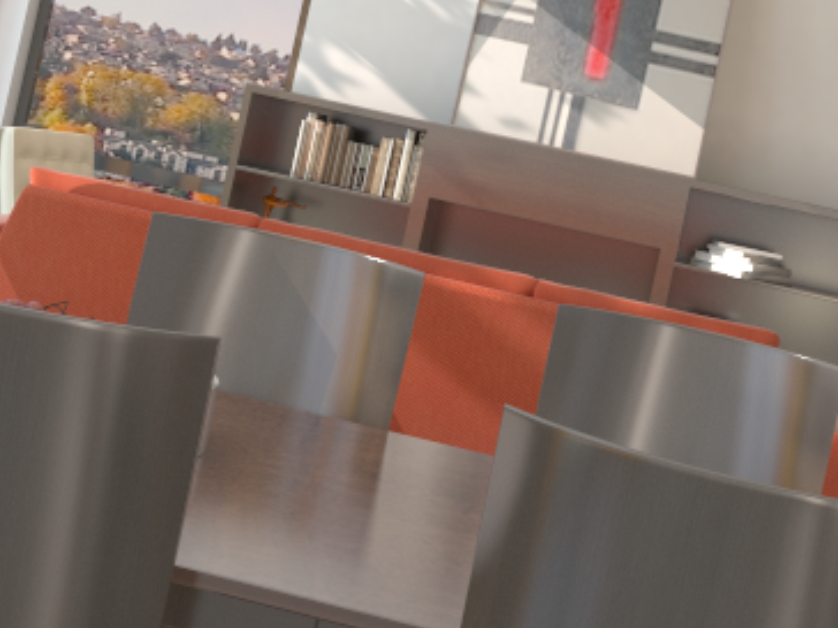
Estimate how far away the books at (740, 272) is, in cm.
956.2
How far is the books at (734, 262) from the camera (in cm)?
956.3
